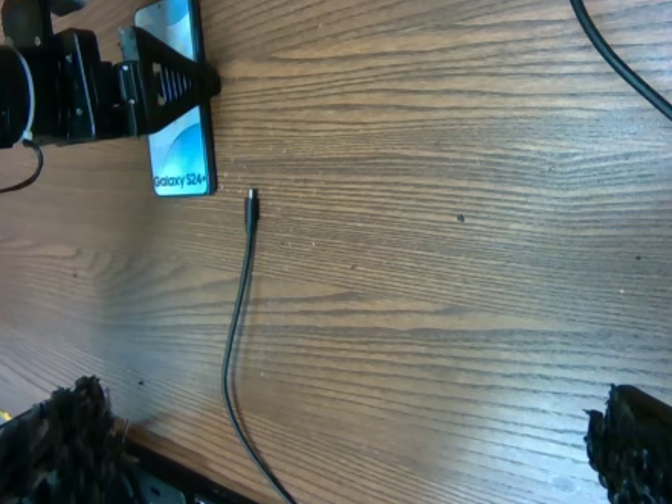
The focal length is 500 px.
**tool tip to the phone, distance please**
13.9 inches

